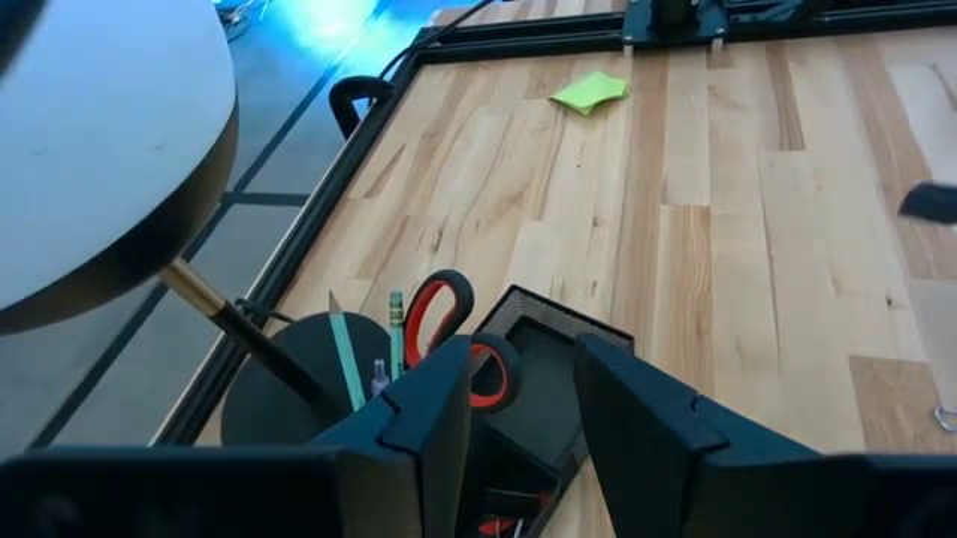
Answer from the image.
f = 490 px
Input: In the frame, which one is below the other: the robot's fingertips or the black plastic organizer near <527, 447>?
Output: The black plastic organizer near <527, 447>.
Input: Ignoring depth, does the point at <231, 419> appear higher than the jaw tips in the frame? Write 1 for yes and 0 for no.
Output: 0.
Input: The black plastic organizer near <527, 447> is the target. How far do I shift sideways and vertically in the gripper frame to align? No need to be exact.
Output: 2 cm right, then 18 cm down.
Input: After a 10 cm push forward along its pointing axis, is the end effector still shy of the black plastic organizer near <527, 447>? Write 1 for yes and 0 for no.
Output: 1
